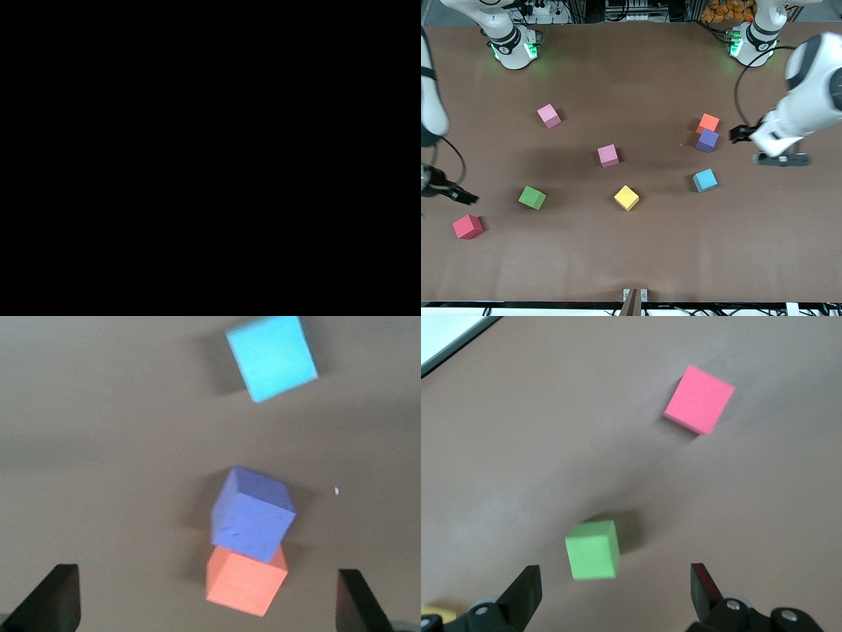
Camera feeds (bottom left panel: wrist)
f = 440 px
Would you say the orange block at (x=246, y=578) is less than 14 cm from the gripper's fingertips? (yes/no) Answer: No.
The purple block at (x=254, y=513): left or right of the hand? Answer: Right.
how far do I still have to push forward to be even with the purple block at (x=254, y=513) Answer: 24.1 cm.
